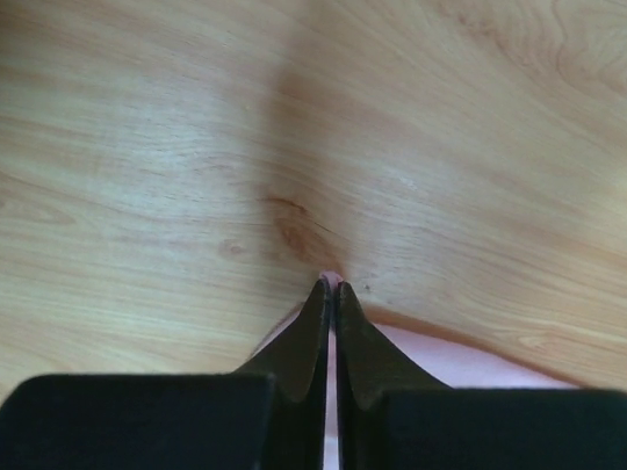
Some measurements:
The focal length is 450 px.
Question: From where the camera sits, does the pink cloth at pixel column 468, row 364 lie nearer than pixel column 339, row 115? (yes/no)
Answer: no

